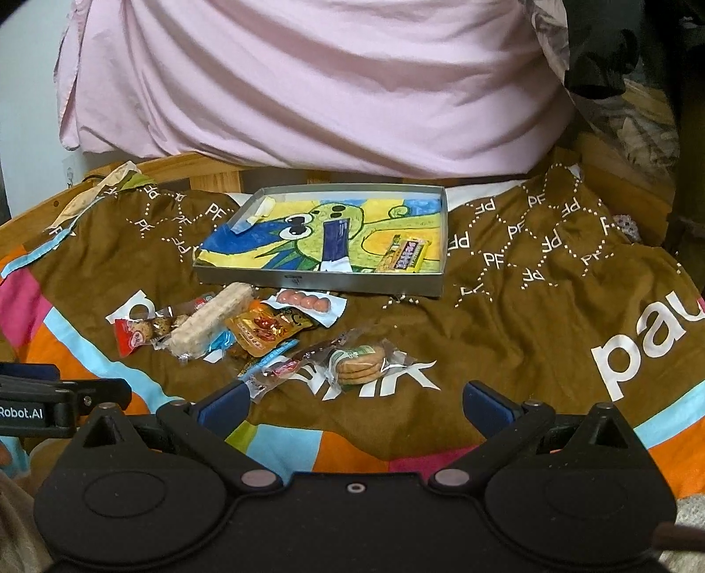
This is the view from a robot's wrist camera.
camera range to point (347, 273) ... 14.9 inches
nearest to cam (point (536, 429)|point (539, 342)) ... point (536, 429)
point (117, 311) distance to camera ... 12.6 inches
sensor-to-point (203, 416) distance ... 3.6 inches
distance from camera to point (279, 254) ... 18.9 inches
